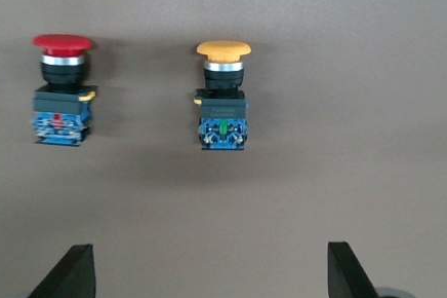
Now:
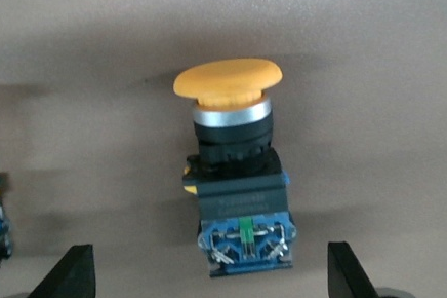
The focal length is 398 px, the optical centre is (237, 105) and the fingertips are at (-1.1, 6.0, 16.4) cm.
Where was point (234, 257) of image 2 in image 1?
[215, 140]
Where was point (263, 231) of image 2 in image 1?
[231, 128]
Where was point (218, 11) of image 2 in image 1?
[223, 15]
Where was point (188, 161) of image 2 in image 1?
[196, 90]
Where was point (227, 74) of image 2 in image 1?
[223, 46]
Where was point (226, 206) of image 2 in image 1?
[214, 111]
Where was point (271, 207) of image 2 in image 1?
[237, 115]
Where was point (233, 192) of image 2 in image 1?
[219, 105]
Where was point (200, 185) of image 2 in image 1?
[203, 99]
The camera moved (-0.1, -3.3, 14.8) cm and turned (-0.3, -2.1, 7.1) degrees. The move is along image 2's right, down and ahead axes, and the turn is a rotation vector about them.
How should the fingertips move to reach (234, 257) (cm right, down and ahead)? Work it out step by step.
In image 1: (215, 140)
Lens distortion: small
With the camera's turn undone = (215, 140) rotated by (0.3, 2.1, -7.1) degrees = (234, 139)
Disparity in y = 139 - 257 = -118 px
Pixels from centre = 139 - 105 = 34 px
Depth = (focal length * move down - pixels from centre * move ahead) / disparity = (398 * (-3.3) - 34 * 14.8) / (-118) = (-1313.4 - 503.2) / (-118) = -1816.6 / (-118) = 15.4 cm
Right of the camera = (x - centre x) * depth / focal length = (234 - 237) * 15.4 / 398 = -0.1 cm
Down from the camera = (y - centre y) * depth / focal length = (257 - 105) * 15.4 / 398 = 5.9 cm
From the fingertips = (right, down, depth) - fingertips = (-0.1, 5.9, 15.4) - (-1.1, 6.0, 16.4) = (1.0, -0.1, -1.0) cm
Between the fingers? yes
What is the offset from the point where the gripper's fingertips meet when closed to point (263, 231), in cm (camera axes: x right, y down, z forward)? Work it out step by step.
In image 1: (231, 128)
Lens distortion: small
With the camera's turn undone = (231, 128) rotated by (0.3, 2.1, -7.1) degrees = (248, 126)
Disparity in y = 126 - 231 = -105 px
Pixels from centre = 126 - 105 = 21 px
Depth = (focal length * move down - pixels from centre * move ahead) / disparity = (398 * (-3.3) - 21 * 14.8) / (-105) = (-1313.4 - 310.8) / (-105) = -1624.2 / (-105) = 15.5 cm
Right of the camera = (x - centre x) * depth / focal length = (263 - 237) * 15.5 / 398 = 1.0 cm
Down from the camera = (y - centre y) * depth / focal length = (231 - 105) * 15.5 / 398 = 4.9 cm
From the fingertips = (right, down, depth) - fingertips = (1.0, 4.9, 15.5) - (-1.1, 6.0, 16.4) = (2.1, -1.1, -0.9) cm
Between the fingers? maybe
